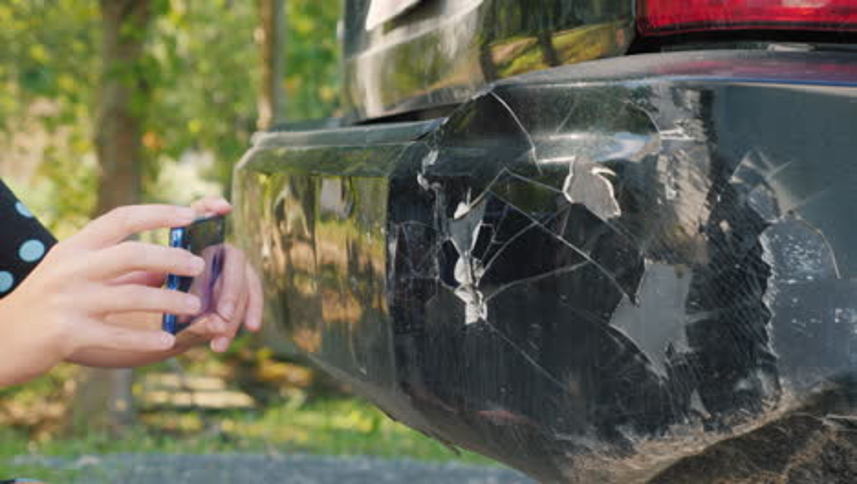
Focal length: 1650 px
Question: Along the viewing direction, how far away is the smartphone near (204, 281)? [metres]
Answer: That's 1.025 metres.

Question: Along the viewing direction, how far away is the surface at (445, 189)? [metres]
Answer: That's 0.948 metres.

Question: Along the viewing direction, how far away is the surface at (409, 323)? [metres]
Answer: That's 0.977 metres.

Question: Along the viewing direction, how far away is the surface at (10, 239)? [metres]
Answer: That's 1.136 metres.

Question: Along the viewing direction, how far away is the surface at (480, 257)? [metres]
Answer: That's 0.918 metres.

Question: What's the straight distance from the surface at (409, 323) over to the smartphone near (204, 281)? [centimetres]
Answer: Around 13.9 centimetres.

